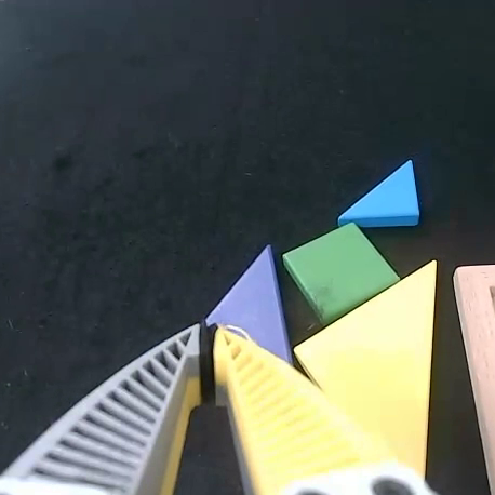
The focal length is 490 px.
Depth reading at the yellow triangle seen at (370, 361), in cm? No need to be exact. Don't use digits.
Eighteen centimetres
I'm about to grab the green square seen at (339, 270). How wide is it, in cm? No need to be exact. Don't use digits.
Three centimetres
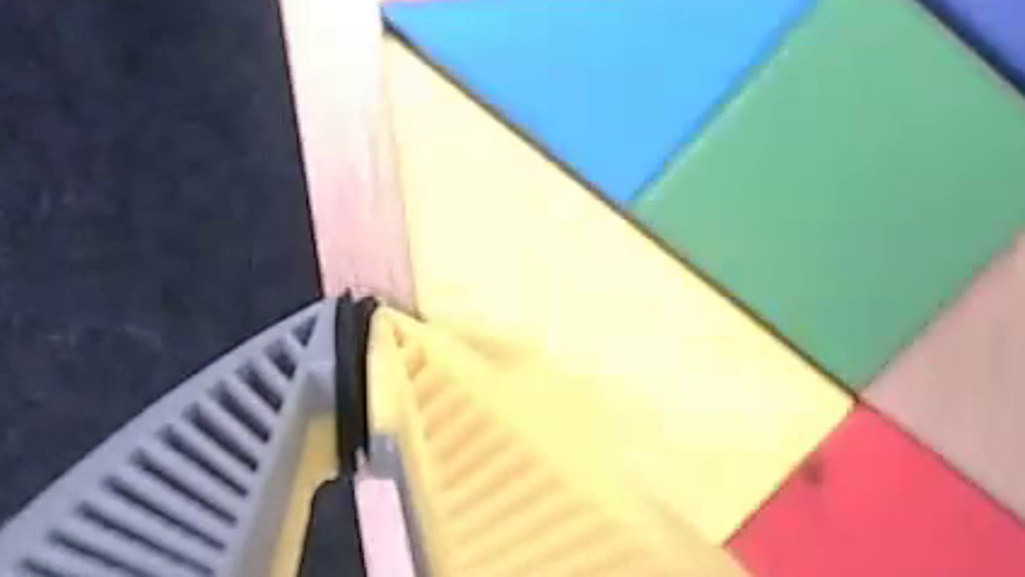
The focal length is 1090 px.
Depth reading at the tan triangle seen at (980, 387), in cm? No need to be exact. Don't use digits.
Twelve centimetres
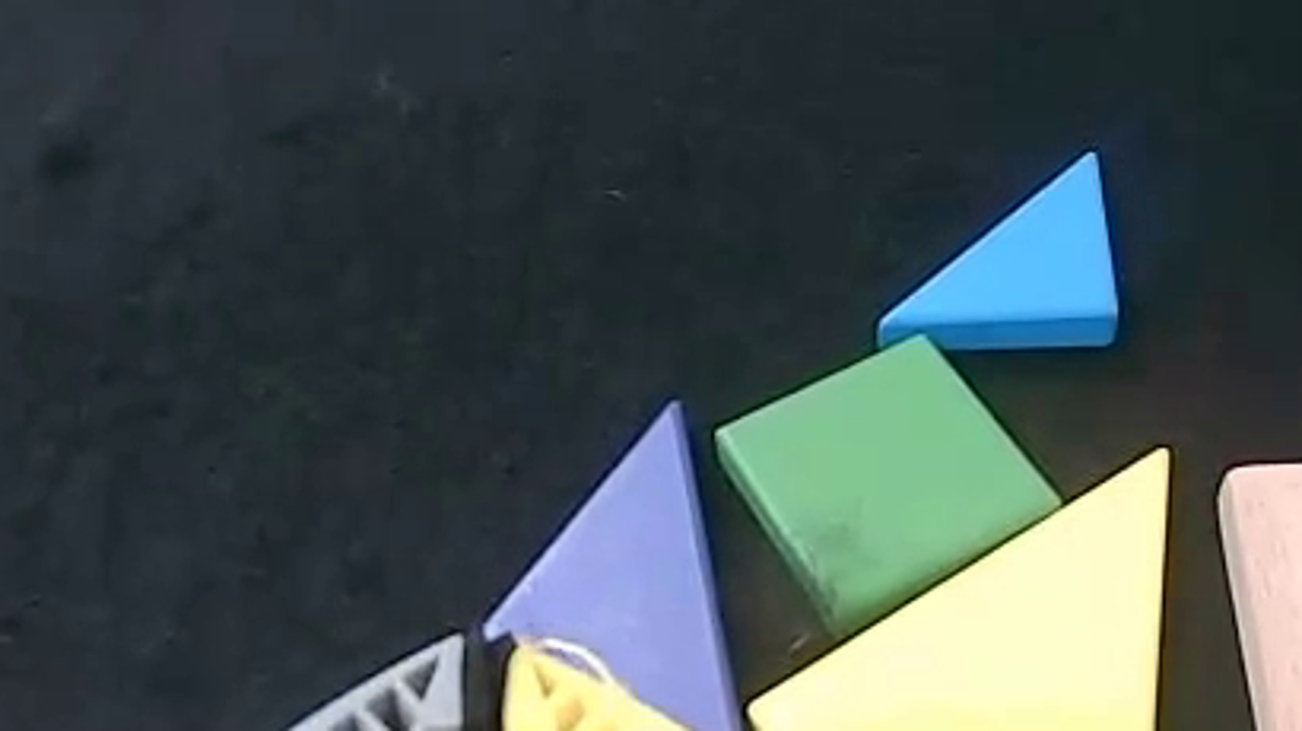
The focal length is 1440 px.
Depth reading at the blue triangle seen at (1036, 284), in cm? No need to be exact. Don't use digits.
Twenty-one centimetres
